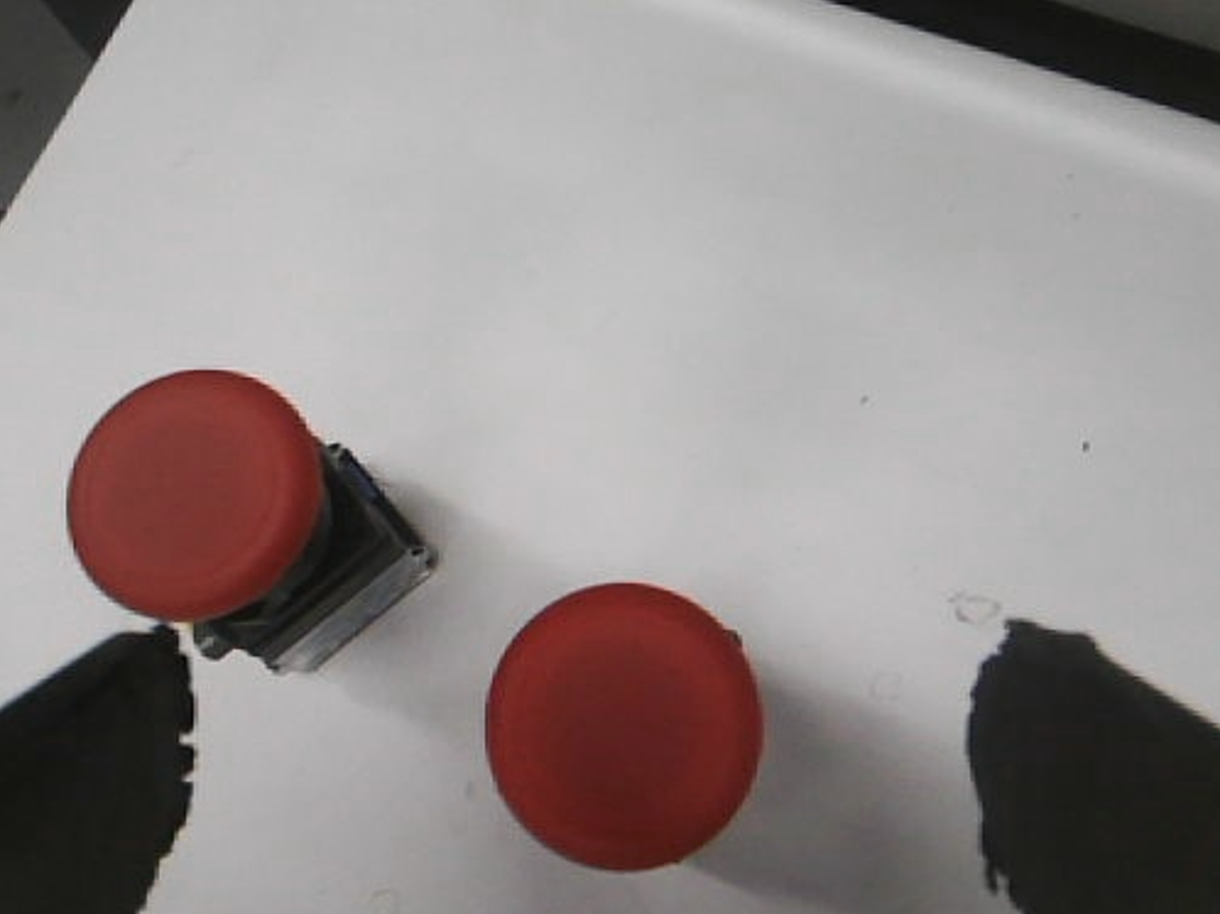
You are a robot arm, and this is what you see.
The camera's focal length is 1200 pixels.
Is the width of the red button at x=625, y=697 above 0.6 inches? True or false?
true
